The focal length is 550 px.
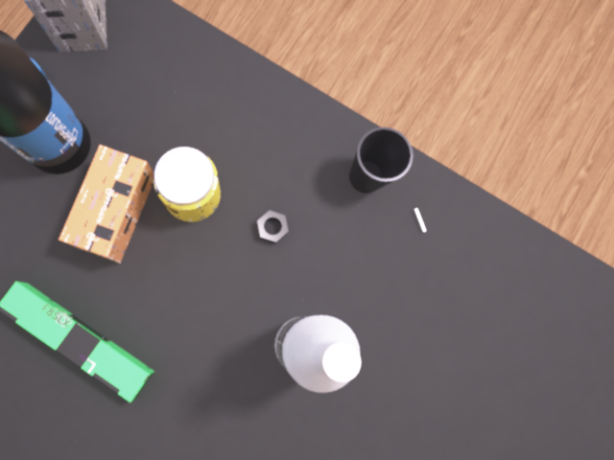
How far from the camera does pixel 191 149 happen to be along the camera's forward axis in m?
0.657

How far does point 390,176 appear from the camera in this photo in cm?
73.9

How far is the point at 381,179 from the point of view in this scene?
26.60 inches

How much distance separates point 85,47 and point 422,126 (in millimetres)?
1234

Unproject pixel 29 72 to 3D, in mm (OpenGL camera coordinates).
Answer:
(-276, 157, -535)

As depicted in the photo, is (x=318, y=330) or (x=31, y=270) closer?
(x=318, y=330)

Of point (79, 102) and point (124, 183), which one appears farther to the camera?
point (79, 102)

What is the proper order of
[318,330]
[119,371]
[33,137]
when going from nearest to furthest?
[318,330]
[33,137]
[119,371]

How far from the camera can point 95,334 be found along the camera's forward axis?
68.5 cm

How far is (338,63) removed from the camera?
179.5 cm

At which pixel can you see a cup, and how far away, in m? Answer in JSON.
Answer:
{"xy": [380, 159], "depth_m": 0.767}

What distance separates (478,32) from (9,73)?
5.505ft

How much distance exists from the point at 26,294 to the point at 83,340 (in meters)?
0.093

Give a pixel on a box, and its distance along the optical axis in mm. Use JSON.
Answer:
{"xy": [108, 204], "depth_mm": 671}

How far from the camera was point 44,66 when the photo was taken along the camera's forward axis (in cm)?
76.3

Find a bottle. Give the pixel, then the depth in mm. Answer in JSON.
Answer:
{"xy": [318, 352], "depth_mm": 485}

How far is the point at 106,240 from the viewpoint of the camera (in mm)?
664

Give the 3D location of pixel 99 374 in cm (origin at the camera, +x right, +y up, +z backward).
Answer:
(-25.6, -17.8, -66.8)

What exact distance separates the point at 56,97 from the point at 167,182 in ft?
0.514

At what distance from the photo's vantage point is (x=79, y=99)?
76.1cm
